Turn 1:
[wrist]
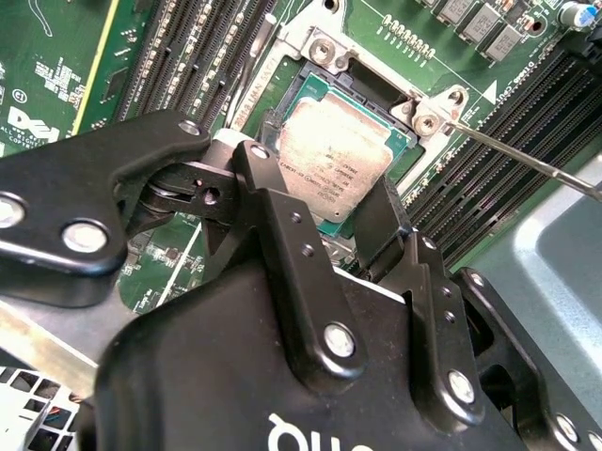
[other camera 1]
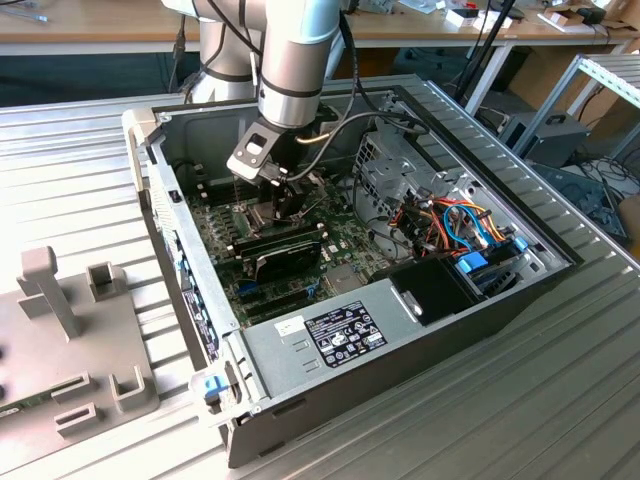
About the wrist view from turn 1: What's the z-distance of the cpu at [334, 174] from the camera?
0.147m.
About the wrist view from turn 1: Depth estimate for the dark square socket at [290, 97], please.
0.138m.
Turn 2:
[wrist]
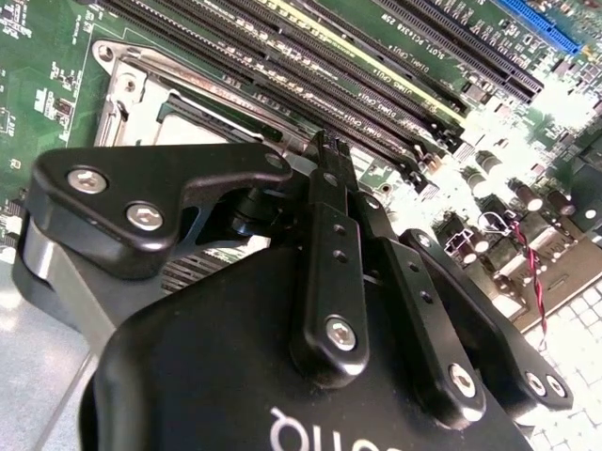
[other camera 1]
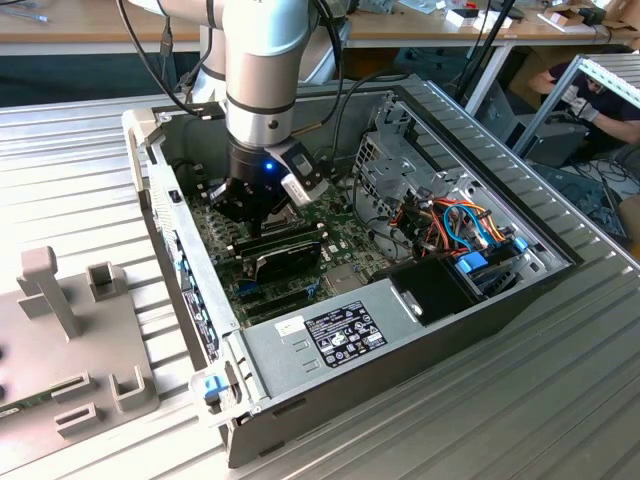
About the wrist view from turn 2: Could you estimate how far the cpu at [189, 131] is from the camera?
0.150m.
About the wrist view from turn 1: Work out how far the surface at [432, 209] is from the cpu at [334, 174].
0.050m.
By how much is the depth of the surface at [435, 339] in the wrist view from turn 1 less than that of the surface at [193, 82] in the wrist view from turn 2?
0.064m.
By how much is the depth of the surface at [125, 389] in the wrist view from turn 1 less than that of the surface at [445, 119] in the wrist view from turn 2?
0.099m.
